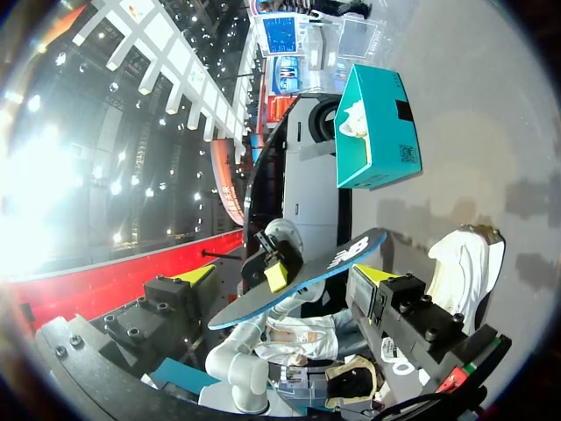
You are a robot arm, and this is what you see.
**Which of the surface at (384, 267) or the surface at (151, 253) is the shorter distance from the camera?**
the surface at (384, 267)

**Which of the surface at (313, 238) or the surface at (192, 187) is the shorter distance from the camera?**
the surface at (313, 238)

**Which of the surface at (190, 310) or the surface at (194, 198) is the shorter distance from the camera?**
the surface at (190, 310)

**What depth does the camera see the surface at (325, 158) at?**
8.6 feet

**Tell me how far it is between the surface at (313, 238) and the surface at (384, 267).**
6.9 feet

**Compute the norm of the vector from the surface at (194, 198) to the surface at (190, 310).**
23.4 feet

